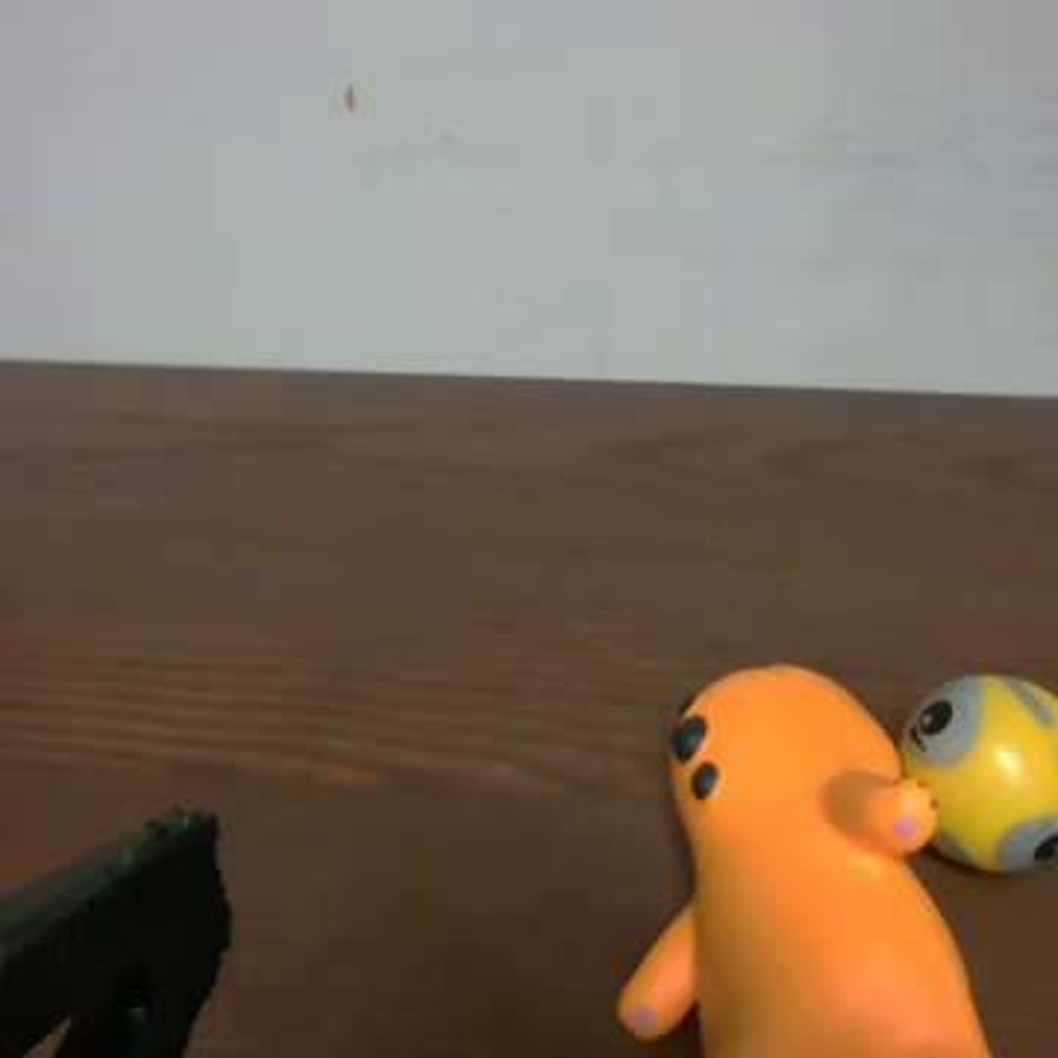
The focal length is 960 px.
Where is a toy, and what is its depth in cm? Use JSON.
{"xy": [994, 739], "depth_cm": 28.1}
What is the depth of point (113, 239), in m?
0.57
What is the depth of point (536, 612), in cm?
40.3
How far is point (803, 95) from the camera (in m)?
0.52
